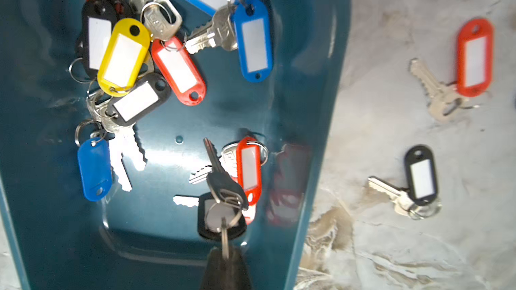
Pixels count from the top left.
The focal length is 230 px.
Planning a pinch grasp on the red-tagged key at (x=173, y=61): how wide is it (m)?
0.021 metres.

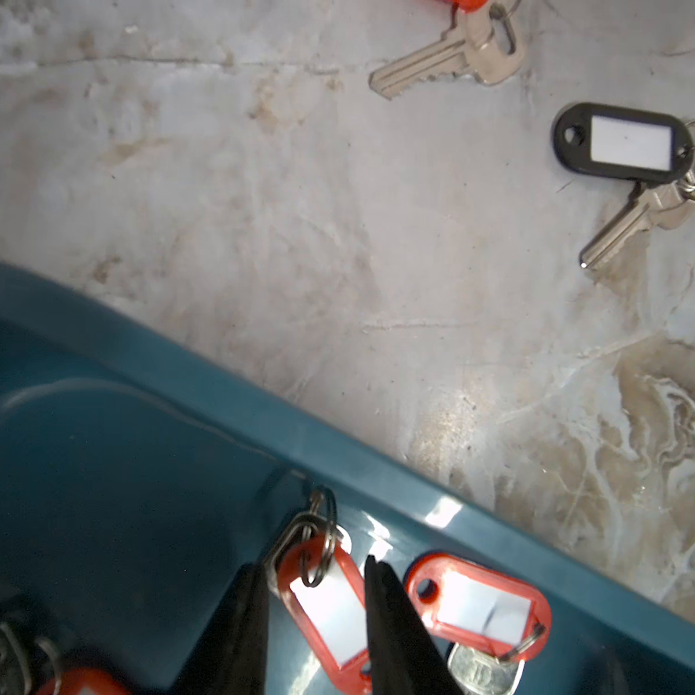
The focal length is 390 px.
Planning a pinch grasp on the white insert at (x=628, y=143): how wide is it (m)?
0.014 metres.

